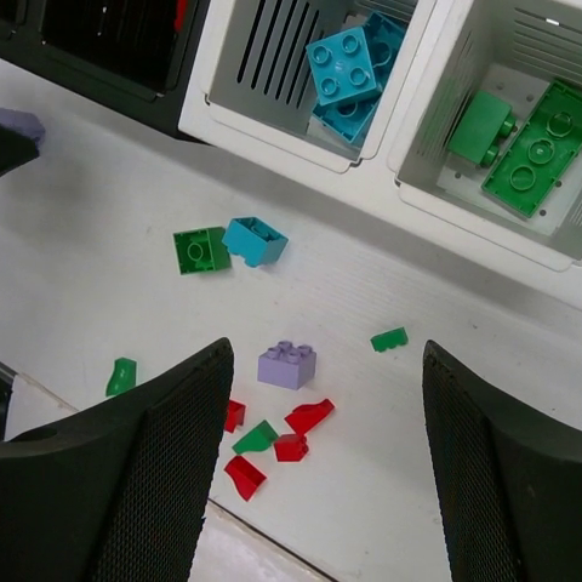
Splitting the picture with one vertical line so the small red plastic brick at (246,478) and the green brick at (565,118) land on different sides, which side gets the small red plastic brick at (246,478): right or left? Left
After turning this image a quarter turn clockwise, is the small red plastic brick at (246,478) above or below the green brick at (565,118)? Above
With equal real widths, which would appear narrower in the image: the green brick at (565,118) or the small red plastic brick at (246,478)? The small red plastic brick
